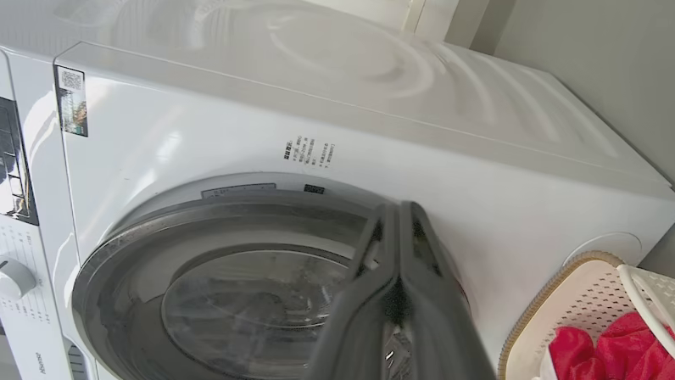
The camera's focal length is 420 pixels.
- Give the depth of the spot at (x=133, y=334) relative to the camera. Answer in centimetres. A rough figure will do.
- 53 centimetres
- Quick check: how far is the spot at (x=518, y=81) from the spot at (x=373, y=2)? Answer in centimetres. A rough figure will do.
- 58 centimetres
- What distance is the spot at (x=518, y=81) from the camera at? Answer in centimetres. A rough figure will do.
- 72 centimetres
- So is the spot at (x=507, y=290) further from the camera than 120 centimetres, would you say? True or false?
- false
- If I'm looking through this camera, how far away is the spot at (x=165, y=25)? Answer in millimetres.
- 503 millimetres
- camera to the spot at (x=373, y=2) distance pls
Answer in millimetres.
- 1145 millimetres
